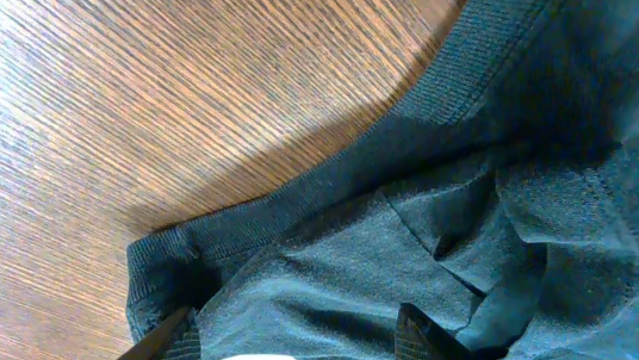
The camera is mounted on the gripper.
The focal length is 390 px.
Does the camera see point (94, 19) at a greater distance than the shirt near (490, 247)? no
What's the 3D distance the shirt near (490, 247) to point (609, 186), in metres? around 0.041 m
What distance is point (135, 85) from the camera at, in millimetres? around 111 mm
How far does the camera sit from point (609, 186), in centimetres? around 11.1 cm
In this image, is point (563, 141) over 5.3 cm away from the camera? yes
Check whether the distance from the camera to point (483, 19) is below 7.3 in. yes
